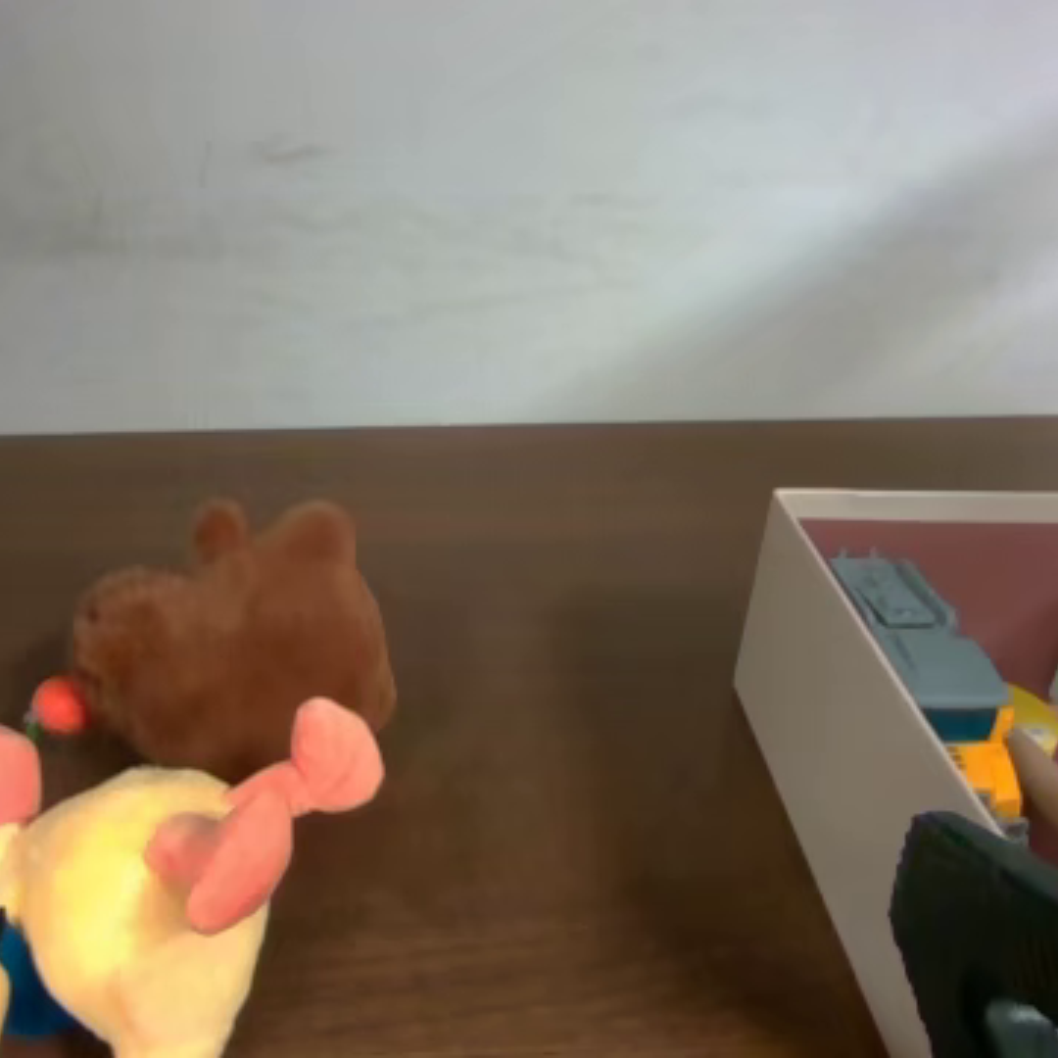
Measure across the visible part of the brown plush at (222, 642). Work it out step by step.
Actual size ≈ 10.9 cm
Opposite edges: (82, 695), (368, 588)
Size in the image = √((368 - 82)² + (695 - 588)²) = 305 px
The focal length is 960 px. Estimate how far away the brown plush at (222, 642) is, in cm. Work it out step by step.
Distance from the camera = focal length · actual size / size in the image = 960 · 10.9 / 305 = 34.3 cm
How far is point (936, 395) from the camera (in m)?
0.66
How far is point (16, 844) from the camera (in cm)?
25.9
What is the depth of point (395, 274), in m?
0.58
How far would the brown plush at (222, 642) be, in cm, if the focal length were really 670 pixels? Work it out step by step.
Distance from the camera = focal length · actual size / size in the image = 670 · 10.9 / 305 = 23.9 cm
